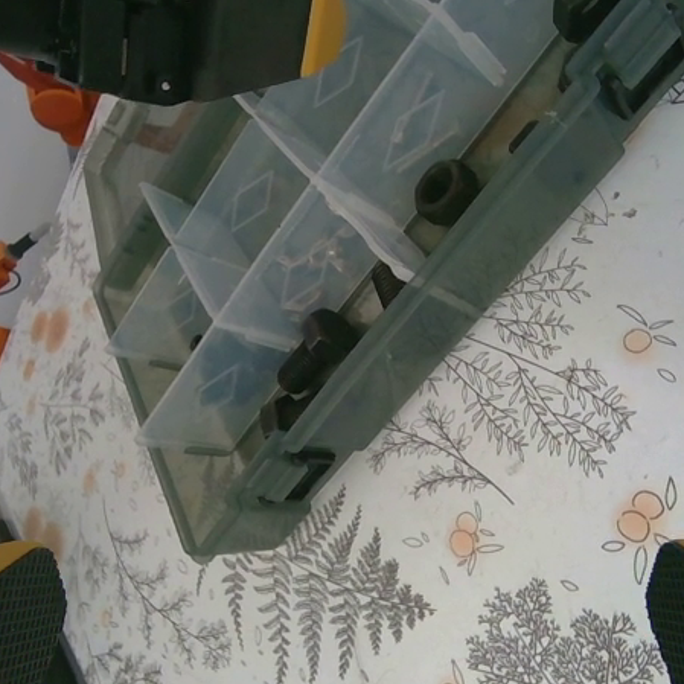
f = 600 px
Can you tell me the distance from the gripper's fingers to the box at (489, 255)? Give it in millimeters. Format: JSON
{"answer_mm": 137}
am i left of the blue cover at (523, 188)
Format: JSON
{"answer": null}
